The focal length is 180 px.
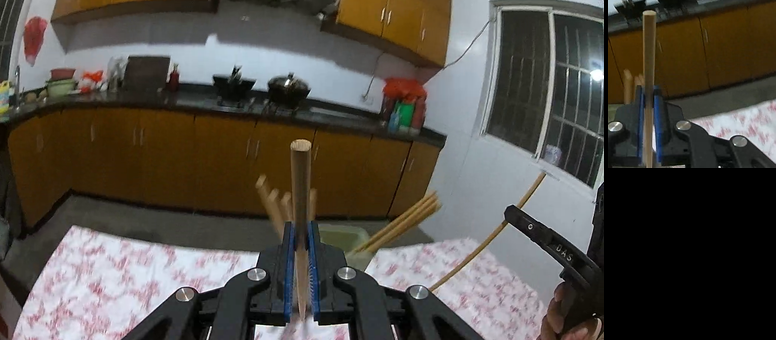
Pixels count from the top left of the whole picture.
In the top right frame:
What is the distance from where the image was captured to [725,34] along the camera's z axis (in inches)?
56.76

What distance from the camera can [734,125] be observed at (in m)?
0.467

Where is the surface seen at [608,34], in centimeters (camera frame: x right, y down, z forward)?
(-67.5, -38.9, 132.5)

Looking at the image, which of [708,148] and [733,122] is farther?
[733,122]

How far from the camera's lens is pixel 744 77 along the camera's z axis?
1.668 meters

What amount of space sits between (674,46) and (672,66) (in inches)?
6.70

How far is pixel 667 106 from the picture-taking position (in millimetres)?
102

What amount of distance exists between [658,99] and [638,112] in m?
0.017

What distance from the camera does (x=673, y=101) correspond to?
168.8 cm

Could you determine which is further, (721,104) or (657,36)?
(721,104)

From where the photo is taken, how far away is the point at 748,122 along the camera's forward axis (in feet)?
1.522

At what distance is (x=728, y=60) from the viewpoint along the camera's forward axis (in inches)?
61.43

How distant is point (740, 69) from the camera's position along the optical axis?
161.7cm

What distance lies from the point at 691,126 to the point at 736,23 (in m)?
1.458

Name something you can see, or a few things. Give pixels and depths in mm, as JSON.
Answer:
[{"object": "upright chopstick", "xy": [649, 60], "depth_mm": 98}]

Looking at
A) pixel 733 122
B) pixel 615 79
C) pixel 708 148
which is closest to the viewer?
pixel 708 148

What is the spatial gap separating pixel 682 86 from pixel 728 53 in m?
0.500

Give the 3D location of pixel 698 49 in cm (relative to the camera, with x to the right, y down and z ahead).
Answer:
(5.4, -28.1, 147.6)
